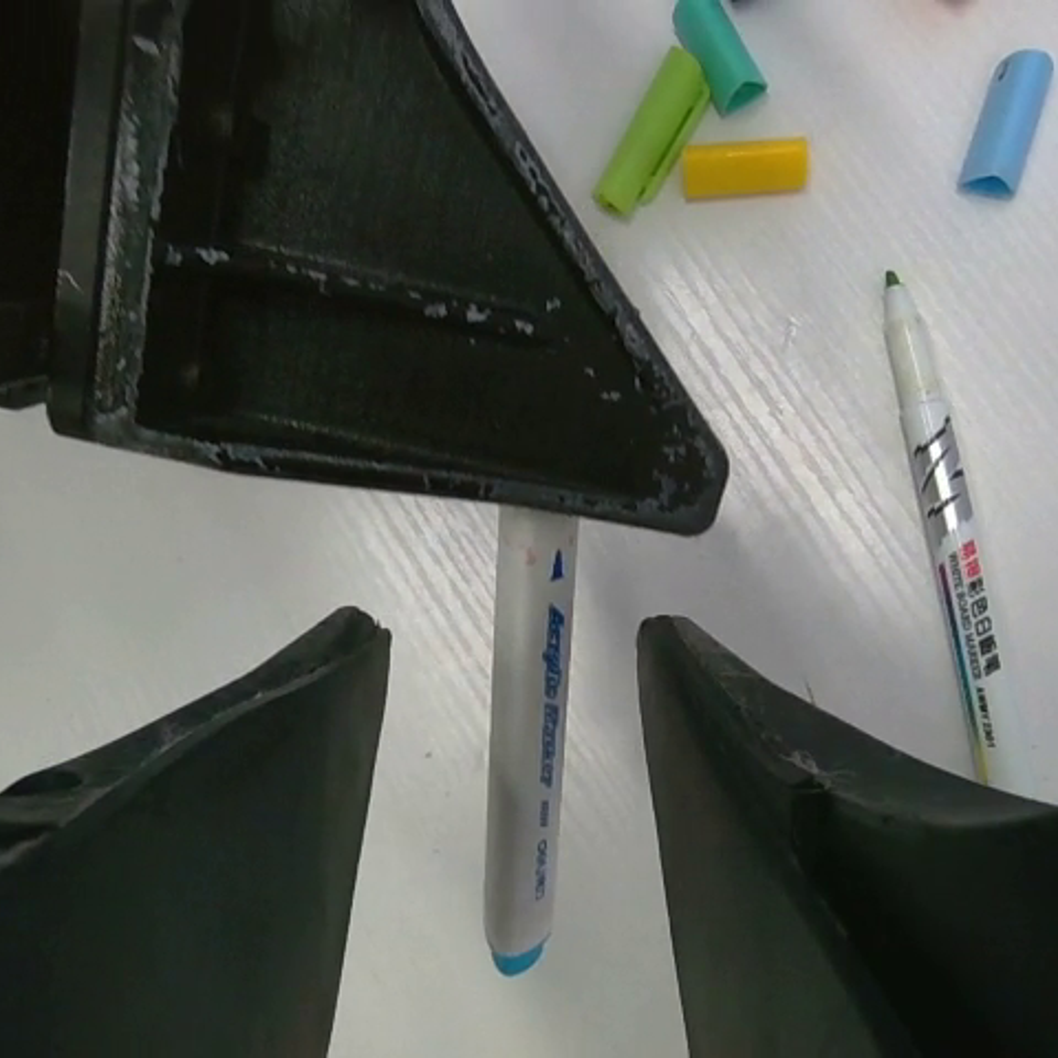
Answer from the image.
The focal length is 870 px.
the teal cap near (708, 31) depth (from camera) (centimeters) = 21
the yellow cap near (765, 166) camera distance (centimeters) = 21
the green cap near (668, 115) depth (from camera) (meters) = 0.22
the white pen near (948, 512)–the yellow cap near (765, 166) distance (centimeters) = 9
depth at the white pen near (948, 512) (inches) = 8
